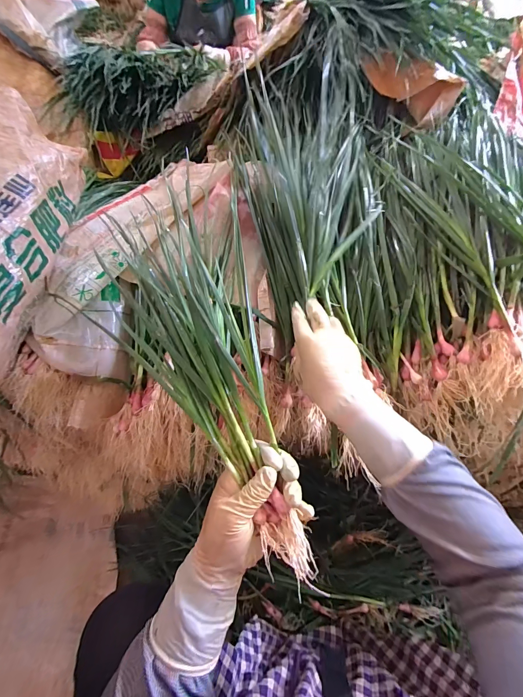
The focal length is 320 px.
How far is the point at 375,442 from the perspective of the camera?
1.023 ft

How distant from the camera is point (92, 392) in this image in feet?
1.58

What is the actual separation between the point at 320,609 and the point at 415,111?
974mm

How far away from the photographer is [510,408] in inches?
16.32

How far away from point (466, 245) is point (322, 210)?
212mm

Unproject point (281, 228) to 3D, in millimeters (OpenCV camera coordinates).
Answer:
(32, -189, 489)

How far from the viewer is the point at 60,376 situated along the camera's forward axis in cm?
45.3

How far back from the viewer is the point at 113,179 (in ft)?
2.84

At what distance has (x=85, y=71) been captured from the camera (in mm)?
797

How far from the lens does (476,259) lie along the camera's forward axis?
0.43m

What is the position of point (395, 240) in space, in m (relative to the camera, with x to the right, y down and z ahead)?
(0.213, -0.172, 0.494)

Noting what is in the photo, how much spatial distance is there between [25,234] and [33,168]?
5.12 inches

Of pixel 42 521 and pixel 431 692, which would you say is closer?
pixel 431 692

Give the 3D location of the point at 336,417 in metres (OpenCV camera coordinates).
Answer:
(0.079, 0.071, 0.335)

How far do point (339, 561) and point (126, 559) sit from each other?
1.465 feet

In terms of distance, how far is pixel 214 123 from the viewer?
2.413 ft

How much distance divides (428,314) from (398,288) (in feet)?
0.20

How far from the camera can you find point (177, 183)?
63.2 centimetres

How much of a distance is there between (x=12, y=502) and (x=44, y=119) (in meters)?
0.98

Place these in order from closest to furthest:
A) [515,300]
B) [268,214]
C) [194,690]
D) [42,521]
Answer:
[194,690] → [515,300] → [268,214] → [42,521]

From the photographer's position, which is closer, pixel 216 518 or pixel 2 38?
pixel 216 518

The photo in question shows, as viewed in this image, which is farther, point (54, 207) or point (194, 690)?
point (54, 207)

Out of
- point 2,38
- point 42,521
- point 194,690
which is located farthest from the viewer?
point 2,38
